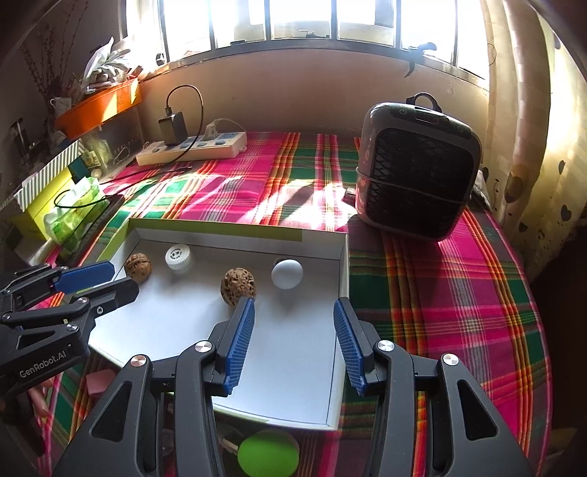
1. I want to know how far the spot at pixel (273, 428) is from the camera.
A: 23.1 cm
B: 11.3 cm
B
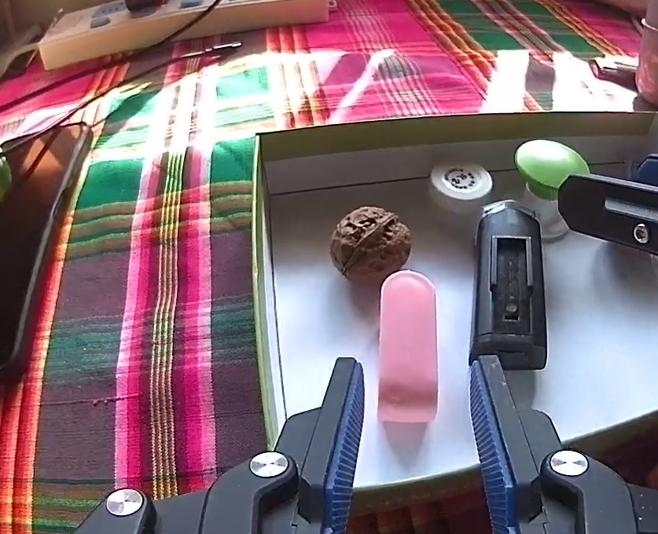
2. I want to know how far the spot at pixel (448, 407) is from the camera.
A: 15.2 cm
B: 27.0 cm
A
